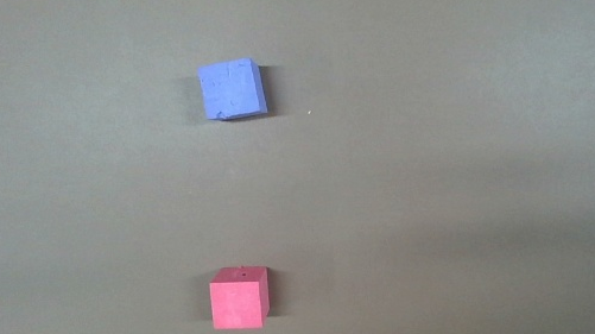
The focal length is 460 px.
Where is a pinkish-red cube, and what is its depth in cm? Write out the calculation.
Pixel: (239, 297)
Edge pixels: (239, 266), (239, 328)
Span in the image = 328 - 266 = 62 px
True span ≈ 7.8 cm
Distance from the camera = focal length · true span / span in the image = 460 · 7.8 / 62 = 57.9 cm
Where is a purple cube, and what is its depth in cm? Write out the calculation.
Pixel: (232, 89)
Edge pixels: (227, 62), (237, 118)
Span in the image = √((237 - 227)² + (118 - 62)²) = 57 px
True span ≈ 6.2 cm
Distance from the camera = focal length · true span / span in the image = 460 · 6.2 / 57 = 50.0 cm
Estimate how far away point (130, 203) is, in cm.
59.0
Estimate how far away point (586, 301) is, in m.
0.611
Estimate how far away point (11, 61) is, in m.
0.560
